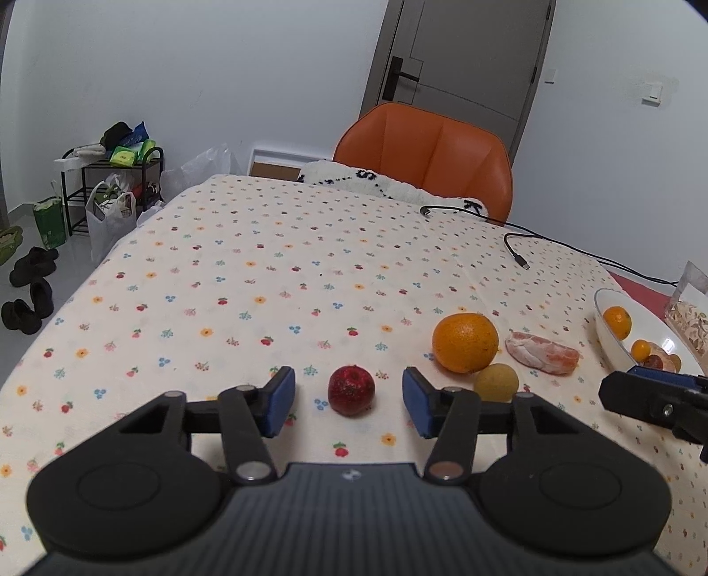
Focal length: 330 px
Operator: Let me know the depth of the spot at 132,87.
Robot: 4.0 feet
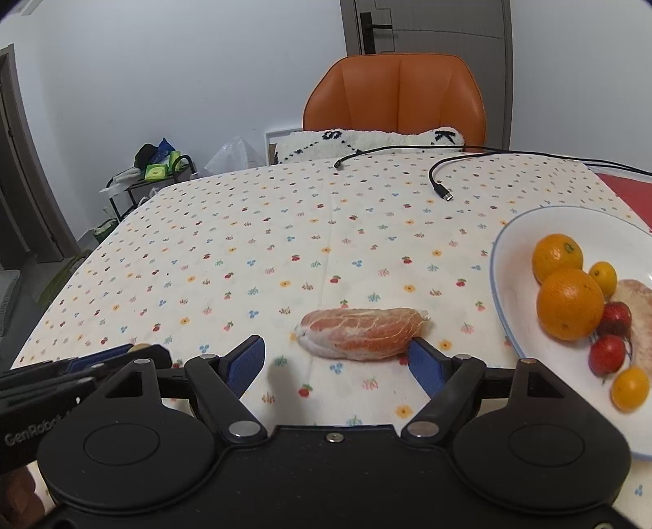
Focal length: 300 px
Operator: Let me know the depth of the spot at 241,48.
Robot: 4.1 feet
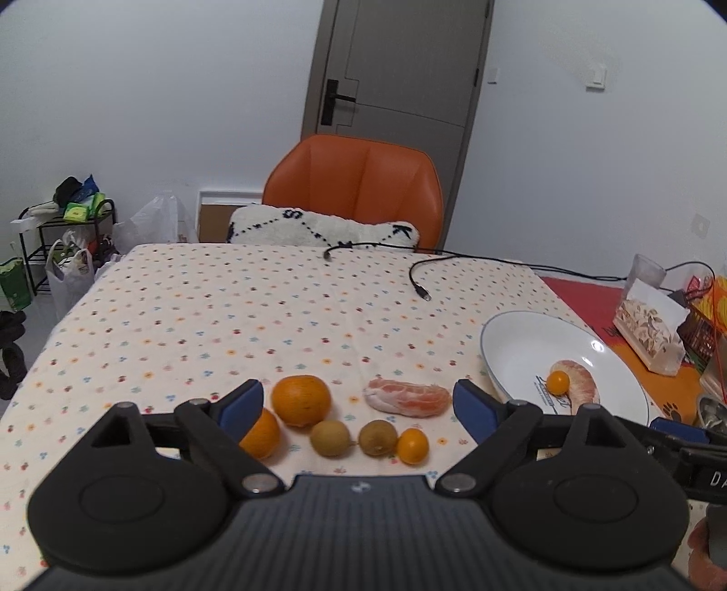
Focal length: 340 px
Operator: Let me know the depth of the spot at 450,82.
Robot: 4.8 feet
